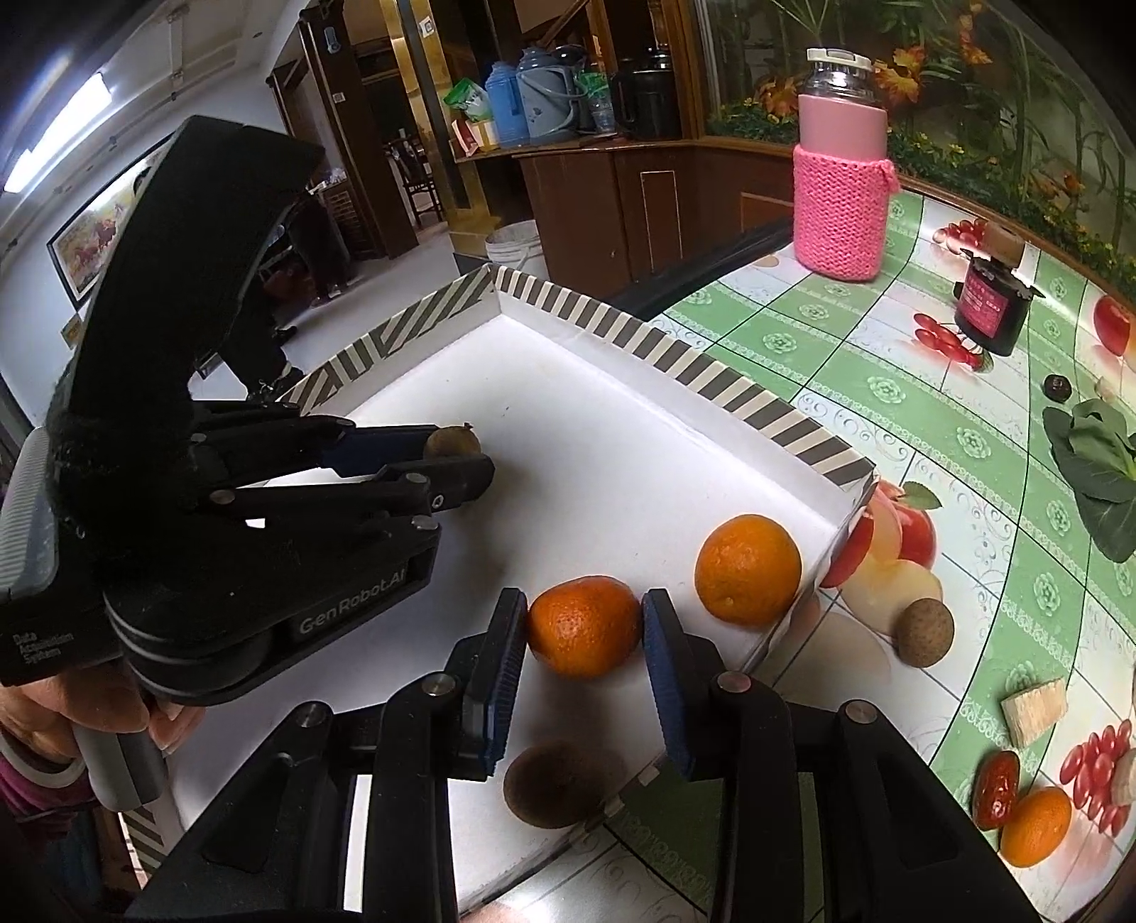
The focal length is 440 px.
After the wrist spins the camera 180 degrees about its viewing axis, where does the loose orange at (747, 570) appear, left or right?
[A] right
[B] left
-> B
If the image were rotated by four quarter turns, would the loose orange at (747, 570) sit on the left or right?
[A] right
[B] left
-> A
